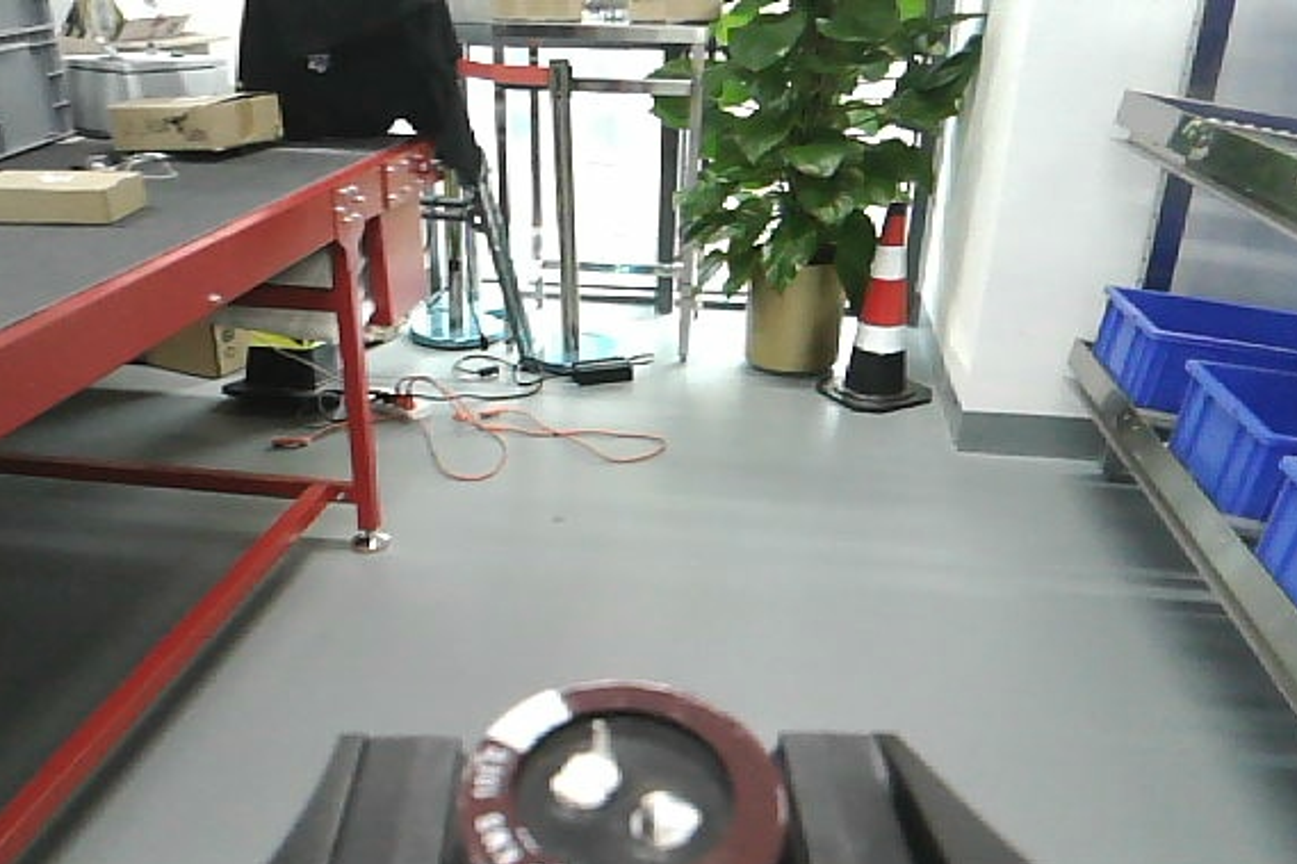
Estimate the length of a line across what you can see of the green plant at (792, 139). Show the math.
Real span: about 61.6 cm
Opposite edges: (703, 123), (931, 166)
Apparent span = sqrt((931 - 703)^2 + (166 - 123)^2) = 232 px
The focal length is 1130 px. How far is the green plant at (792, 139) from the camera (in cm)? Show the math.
Distance from the camera = focal length * real span / apparent span = 1130 * 61.6 / 232 = 300.0 cm
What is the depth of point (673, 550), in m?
2.333
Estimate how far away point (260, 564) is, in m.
2.083
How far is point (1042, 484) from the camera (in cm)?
259.6
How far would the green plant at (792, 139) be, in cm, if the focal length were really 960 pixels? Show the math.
Distance from the camera = focal length * real span / apparent span = 960 * 61.6 / 232 = 254.9 cm
